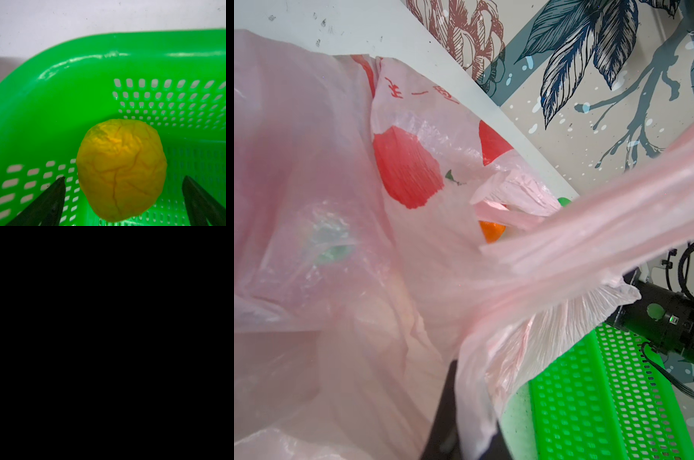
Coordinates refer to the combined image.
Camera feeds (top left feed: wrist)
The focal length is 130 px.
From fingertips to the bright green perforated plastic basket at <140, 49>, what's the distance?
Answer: About 3.4 inches.
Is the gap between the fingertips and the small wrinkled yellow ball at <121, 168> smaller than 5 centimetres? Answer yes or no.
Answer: Yes.
